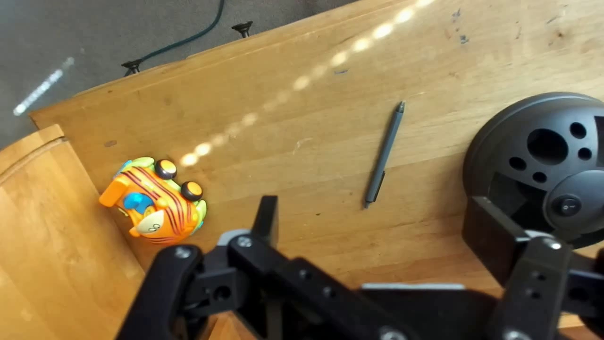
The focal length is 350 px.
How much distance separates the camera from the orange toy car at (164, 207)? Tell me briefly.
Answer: 0.425 m, roughly.
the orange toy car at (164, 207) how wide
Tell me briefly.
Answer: roughly 0.084 m
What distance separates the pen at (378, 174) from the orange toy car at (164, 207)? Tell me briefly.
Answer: About 0.267 m, straight-line.
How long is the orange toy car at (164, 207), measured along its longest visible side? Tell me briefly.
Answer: It's about 0.119 m long.
